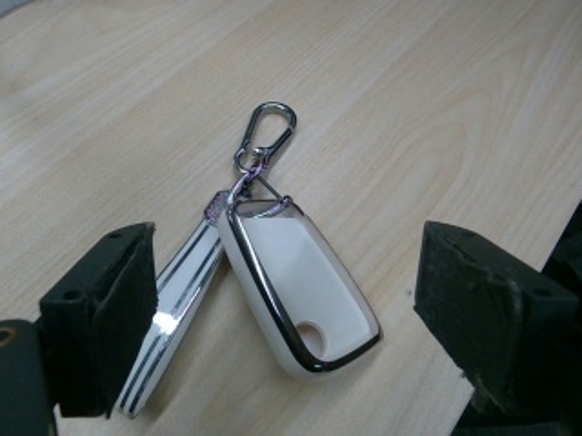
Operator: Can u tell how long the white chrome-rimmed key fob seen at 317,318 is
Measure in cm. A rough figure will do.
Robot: 7
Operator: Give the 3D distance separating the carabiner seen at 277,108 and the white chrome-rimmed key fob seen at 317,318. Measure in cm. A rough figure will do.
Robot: 11
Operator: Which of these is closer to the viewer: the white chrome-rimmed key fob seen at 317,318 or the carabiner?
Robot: white chrome-rimmed key fob
